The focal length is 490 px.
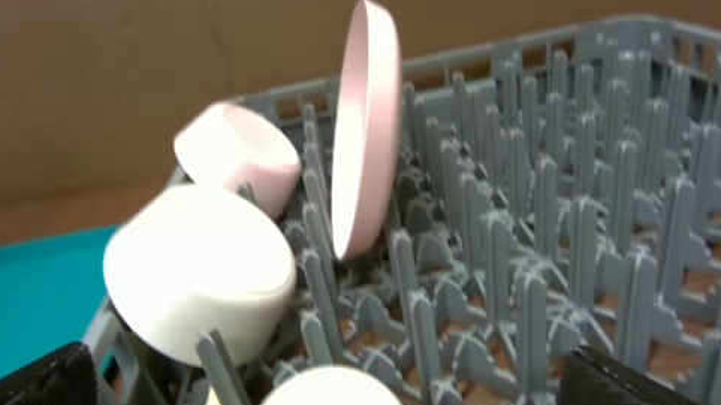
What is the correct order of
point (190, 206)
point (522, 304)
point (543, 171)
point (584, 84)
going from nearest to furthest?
point (522, 304) → point (190, 206) → point (543, 171) → point (584, 84)

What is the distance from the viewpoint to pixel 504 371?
0.28 metres

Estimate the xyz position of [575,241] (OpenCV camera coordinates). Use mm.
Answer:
(125, 23, 293)

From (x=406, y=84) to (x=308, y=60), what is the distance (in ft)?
0.39

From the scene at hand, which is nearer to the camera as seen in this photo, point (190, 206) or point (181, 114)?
point (190, 206)

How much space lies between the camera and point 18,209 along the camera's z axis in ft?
2.12

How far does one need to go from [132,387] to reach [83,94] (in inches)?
18.35

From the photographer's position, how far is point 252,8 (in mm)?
531

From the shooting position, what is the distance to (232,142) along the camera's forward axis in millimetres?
394

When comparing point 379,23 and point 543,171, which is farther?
point 543,171

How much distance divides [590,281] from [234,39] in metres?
0.45

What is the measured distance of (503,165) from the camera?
45.9 cm

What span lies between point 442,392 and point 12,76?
0.64m

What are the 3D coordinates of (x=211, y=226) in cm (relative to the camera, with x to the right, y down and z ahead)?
(-9.0, 1.4, 28.6)

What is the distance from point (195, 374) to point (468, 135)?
1.176ft

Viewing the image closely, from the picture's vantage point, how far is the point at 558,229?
1.234 feet

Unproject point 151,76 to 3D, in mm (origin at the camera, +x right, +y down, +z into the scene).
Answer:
(-254, -153, 569)

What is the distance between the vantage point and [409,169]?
496 mm

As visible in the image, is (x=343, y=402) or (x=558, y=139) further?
(x=558, y=139)

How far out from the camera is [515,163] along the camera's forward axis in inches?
16.57

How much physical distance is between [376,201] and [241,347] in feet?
0.37

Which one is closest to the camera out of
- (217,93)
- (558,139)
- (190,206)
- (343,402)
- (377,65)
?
(343,402)

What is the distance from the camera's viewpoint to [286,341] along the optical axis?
333 millimetres
